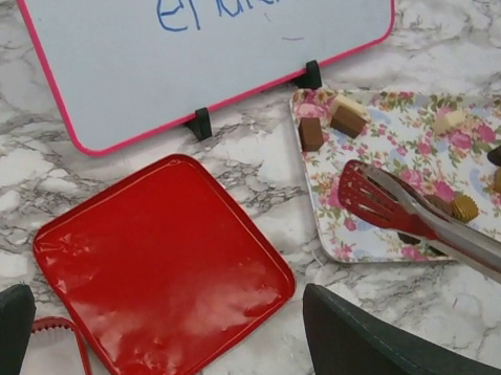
[request] Would going 20 centimetres forward leave the gripper's fingertips short of the pink-framed whiteboard near (157, 50)?
[reply] Yes.
[request] Judging by the image, which way, down or up, should the red lid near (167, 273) go to reach the pink-framed whiteboard near (157, 50)?
[reply] up
[request] Along the horizontal axis, does the gripper sit right of the pink-framed whiteboard near (157, 50)?
[reply] Yes.
[request] Say right or left: which way should the red lid move to be centred horizontally in this photo?
[reply] right
